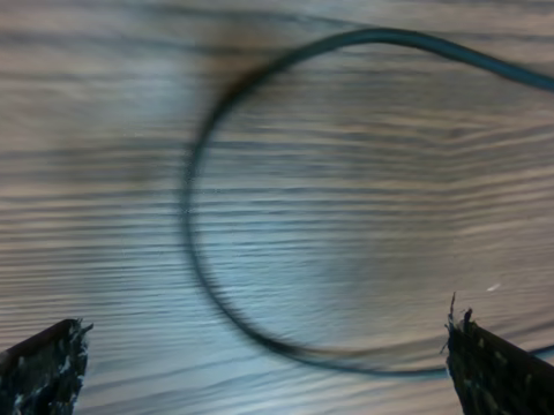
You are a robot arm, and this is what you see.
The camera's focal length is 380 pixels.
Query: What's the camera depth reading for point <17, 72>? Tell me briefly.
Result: Its depth is about 0.107 meters.
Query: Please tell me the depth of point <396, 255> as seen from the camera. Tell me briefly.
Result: About 0.148 meters from the camera.
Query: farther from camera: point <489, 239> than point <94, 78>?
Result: yes
